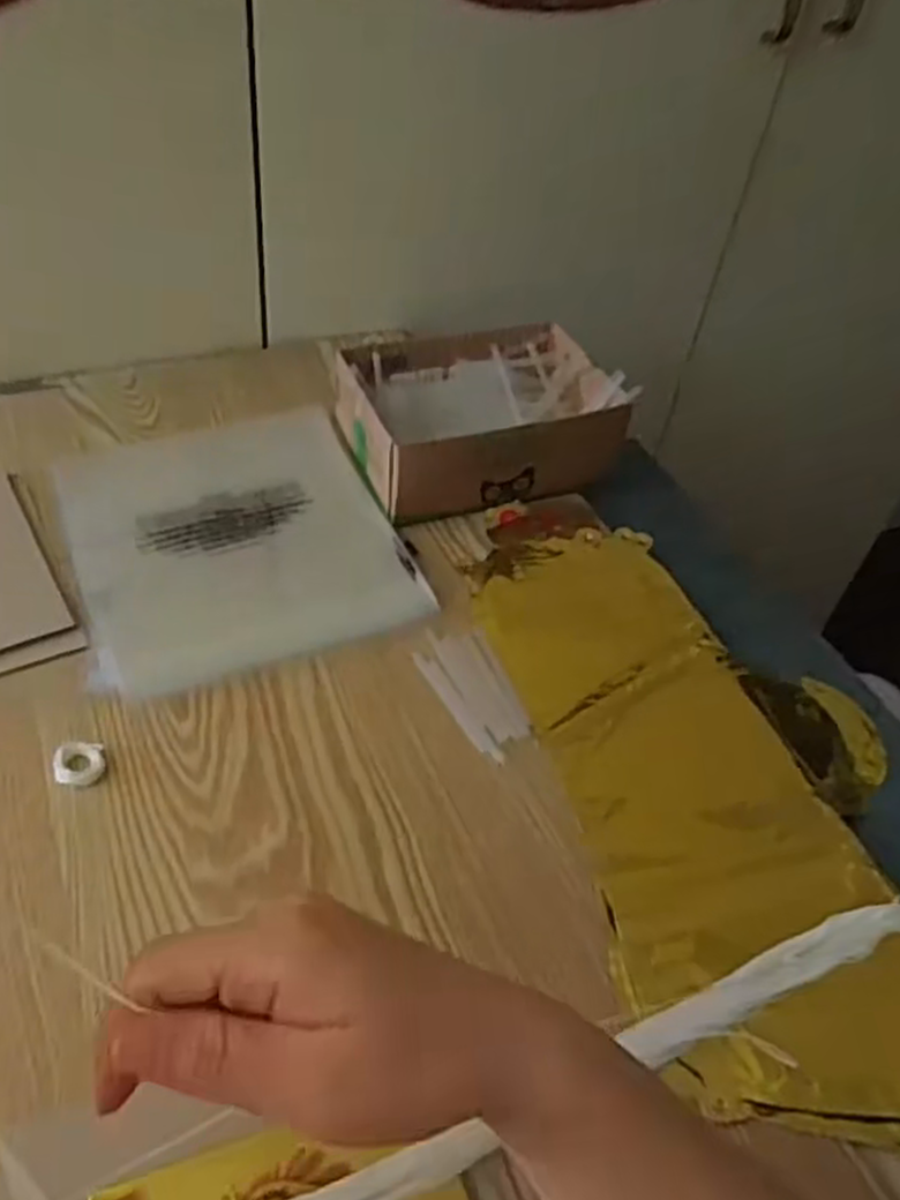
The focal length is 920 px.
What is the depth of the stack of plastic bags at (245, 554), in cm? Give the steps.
Edges: (90, 674), (432, 587)
Physical size: about 23.9 cm
Apparent size = sqrt((432 - 90)^2 + (674 - 587)^2) = 353 px
Depth = focal length * physical size / apparent size = 920 * 23.9 / 353 = 62.3 cm
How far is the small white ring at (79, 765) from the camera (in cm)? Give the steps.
Edges: (51, 765), (107, 765)
Physical size: about 3.0 cm
Apparent size = 107 - 51 = 56 px
Depth = focal length * physical size / apparent size = 920 * 3.0 / 56 = 49.3 cm
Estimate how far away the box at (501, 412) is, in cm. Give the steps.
Edges: (337, 426), (636, 392)
Physical size: about 22.2 cm
Apparent size = sqrt((636 - 337)^2 + (426 - 392)^2) = 301 px
Depth = focal length * physical size / apparent size = 920 * 22.2 / 301 = 67.9 cm
